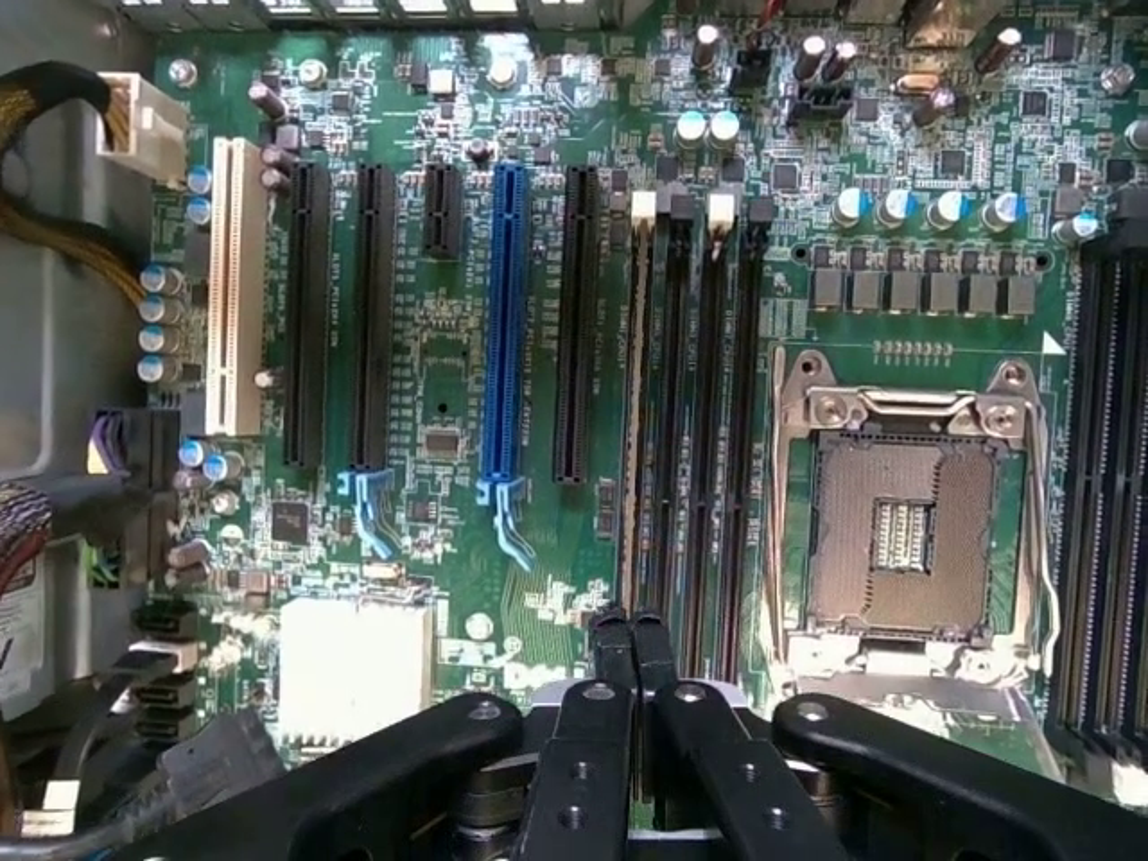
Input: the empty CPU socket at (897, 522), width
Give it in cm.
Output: 4.8cm
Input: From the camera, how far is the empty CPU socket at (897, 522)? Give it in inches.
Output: 7.9in
